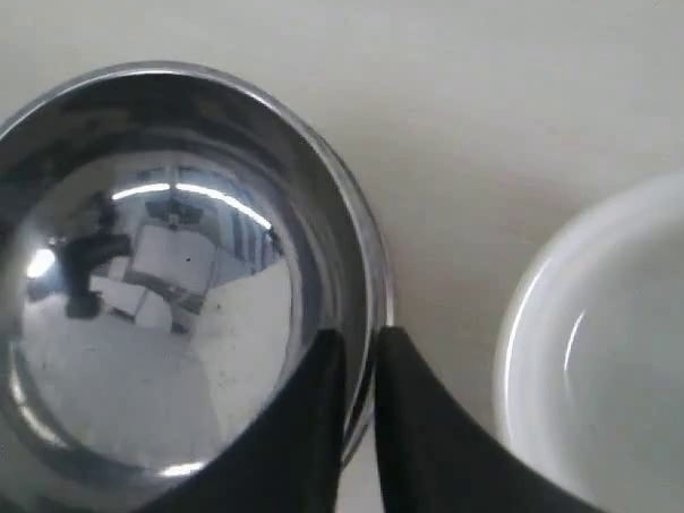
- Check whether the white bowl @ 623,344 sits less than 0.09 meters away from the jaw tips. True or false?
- False
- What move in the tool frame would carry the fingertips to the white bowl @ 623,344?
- Right: 0.092 meters, then down: 0.037 meters, then forward: 0.066 meters
